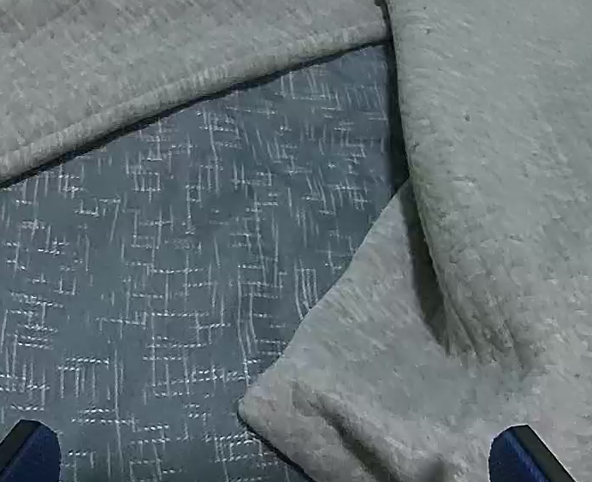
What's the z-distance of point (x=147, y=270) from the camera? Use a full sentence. The camera sees point (x=147, y=270) at a depth of 21cm.
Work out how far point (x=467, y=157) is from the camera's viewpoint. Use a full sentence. The camera is separated from point (x=467, y=157) by 24cm.
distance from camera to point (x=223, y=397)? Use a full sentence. The depth of point (x=223, y=397) is 19cm.
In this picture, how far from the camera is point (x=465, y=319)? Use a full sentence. Measured from the camera, point (x=465, y=319) is 20cm away.
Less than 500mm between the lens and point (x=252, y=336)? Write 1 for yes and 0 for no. 1
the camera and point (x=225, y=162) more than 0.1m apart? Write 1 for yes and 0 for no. 1
